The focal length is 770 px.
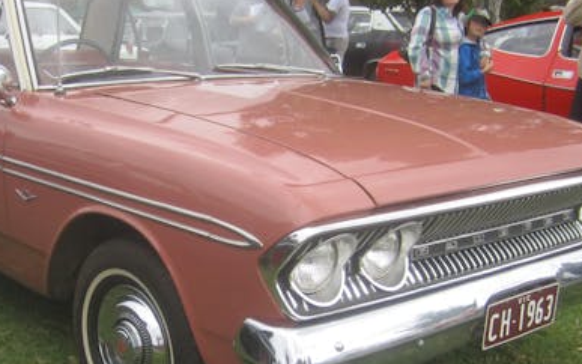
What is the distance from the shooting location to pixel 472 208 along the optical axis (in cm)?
229

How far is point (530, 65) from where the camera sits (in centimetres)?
678

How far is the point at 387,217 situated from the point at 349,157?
0.78ft

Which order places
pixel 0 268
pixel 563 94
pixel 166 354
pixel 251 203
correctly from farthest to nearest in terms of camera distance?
pixel 563 94, pixel 0 268, pixel 166 354, pixel 251 203

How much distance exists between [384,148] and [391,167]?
17 centimetres

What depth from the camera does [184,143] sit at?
2287 mm

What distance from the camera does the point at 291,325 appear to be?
6.49 ft

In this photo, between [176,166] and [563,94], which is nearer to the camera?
[176,166]

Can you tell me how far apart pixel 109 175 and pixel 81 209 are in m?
0.20

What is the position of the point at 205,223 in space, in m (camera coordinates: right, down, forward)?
(-0.23, 0.11, 2.09)

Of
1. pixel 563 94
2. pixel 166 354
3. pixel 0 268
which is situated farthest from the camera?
pixel 563 94

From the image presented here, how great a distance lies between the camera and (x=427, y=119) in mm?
2782

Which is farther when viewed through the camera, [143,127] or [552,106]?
[552,106]

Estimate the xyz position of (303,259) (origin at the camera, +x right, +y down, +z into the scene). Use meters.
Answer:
(0.03, 0.20, 2.01)

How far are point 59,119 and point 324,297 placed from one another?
3.96 ft

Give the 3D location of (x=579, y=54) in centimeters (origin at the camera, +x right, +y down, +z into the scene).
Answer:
(215, -95, 599)

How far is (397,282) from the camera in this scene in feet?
7.25

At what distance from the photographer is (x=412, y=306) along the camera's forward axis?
2177 mm

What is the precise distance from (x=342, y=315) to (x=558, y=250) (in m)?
0.99

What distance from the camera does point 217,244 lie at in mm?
2060

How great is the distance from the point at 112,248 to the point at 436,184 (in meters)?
1.06

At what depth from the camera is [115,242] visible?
8.17ft

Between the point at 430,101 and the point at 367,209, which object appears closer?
the point at 367,209
